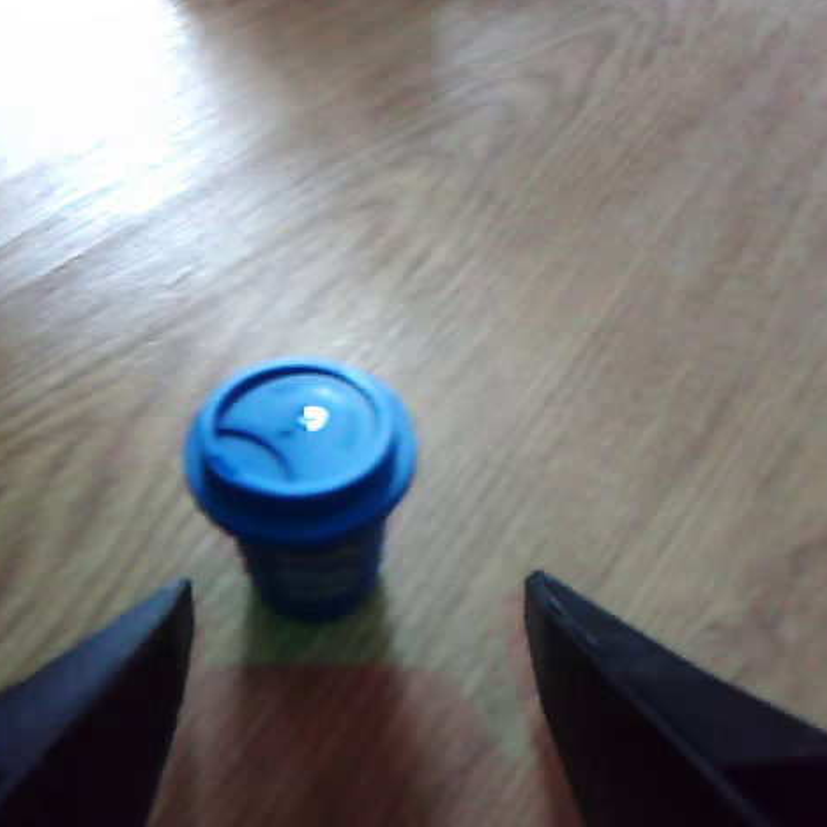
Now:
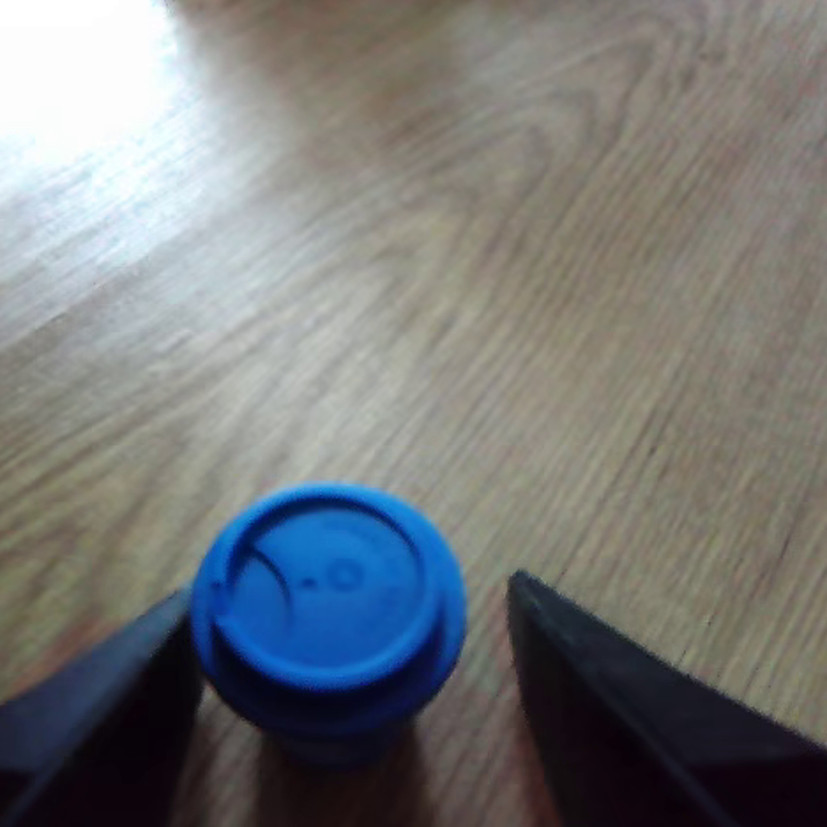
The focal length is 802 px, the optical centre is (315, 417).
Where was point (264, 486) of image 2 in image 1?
hidden
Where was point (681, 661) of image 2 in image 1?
[613, 515]
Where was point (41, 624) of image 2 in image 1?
[61, 492]
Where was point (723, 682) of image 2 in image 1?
[649, 530]
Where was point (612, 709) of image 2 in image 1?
on the gripper
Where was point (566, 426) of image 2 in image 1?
[523, 338]
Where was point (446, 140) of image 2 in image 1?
[426, 112]
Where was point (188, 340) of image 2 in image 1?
[191, 274]
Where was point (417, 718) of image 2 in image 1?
[384, 559]
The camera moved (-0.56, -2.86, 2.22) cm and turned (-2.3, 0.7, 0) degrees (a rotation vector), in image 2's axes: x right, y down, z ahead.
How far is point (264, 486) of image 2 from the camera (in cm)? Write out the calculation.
Match in image 1: hidden, so can't triangulate
Estimated depth ~ 16.3 cm
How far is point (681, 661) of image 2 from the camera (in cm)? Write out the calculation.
Match in image 1: (613, 515)
Lens distortion: small
Corrected for the turn = (613, 515) rotated by (2.3, -0.7, 0) degrees = (601, 482)
Parallax in y = 482 - 661 = -179 px
Pixels from centre = 482 - 417 = 65 px
Depth = (focal length * move down - pixels from centre * move ahead) / parallax = (802 * (-2.86) - 65 * 2.22) / (-179) = (-2293.72 - 144.3) / (-179) = -2438.02 / (-179) = 13.6 cm
